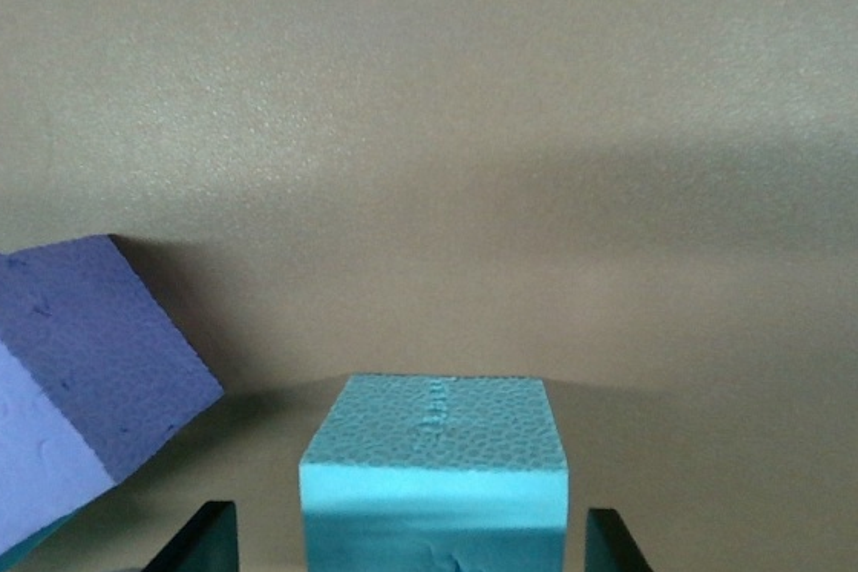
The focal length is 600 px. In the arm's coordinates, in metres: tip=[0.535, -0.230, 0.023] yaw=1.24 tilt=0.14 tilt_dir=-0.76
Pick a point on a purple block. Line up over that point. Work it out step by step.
Purple block: pixel (62, 393)
Going straight down, the gripper lands at: (411, 538)
Offset right in the image ~ -0.072 m
Offset up in the image ~ 0.052 m
Image right, in the arm's axes = (cos(yaw), sin(yaw)) = (cos(1.24), sin(1.24)) = (0.325, 0.946)
Image up, in the arm's axes = (-sin(yaw), cos(yaw)) = (-0.946, 0.325)
Move = offset right * image right + offset up * image up = -0.072 * (0.325, 0.946) + 0.052 * (-0.946, 0.325) = (-0.073, -0.051) m
Target = tip + move = (0.535, -0.230) + (-0.073, -0.051) = (0.462, -0.281) m
Length of the move = sqrt((-0.073)**2 + (-0.051)**2) = 0.089 m
Lined up before moving (within 0.02 m)? 0.089 >= 0.02, so no
